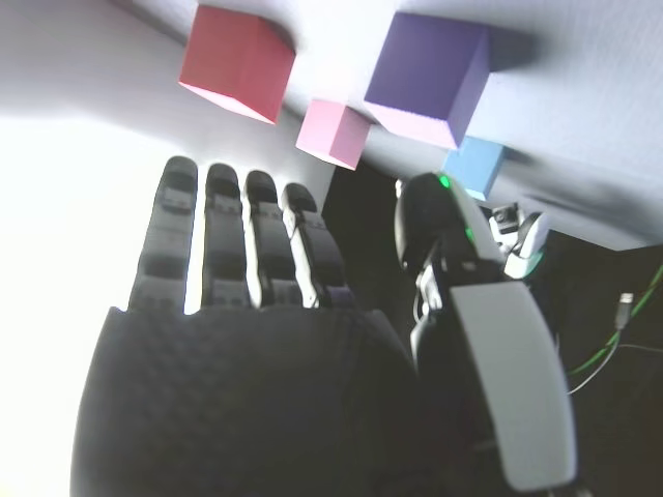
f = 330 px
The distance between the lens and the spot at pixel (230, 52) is 22.8 centimetres.
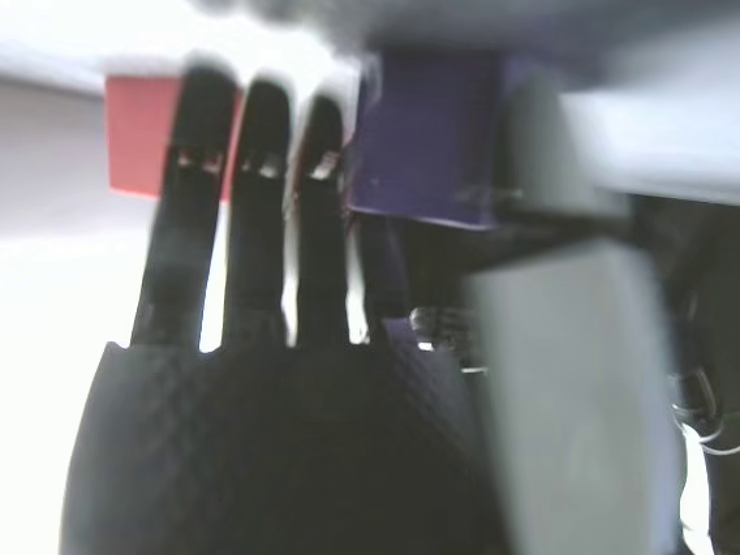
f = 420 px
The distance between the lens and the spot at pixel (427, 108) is 11.9 centimetres.
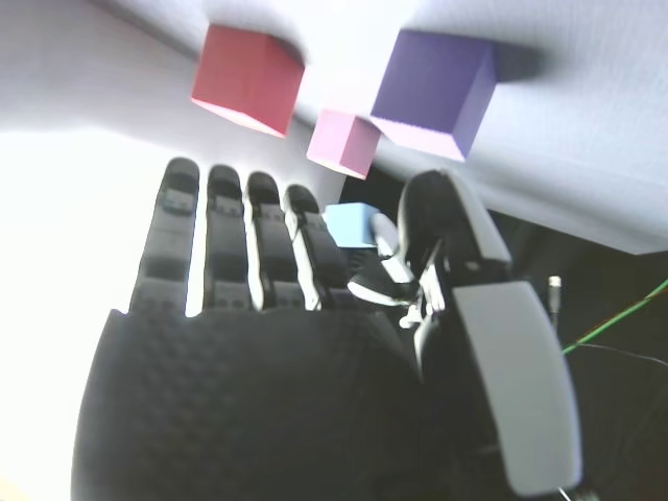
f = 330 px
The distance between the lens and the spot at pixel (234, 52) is 23.9 centimetres.
